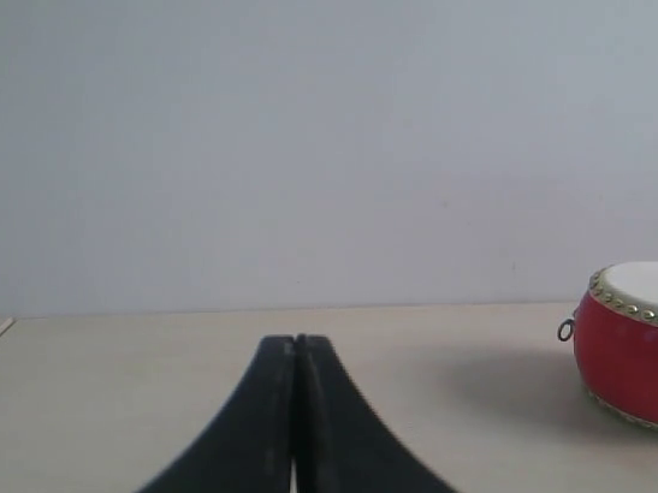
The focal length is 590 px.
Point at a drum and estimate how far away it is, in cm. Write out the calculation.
Position in the image: (634, 342)
Edge pixels: (619, 263), (619, 414)
Size in the image = 414 − 263 = 151 px
Physical size ≈ 12.2 cm
Distance = focal length × physical size / size in the image = 590 × 12.2 / 151 = 47.7 cm
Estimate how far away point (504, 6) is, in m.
0.57
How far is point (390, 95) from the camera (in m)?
0.60
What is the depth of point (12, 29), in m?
0.58
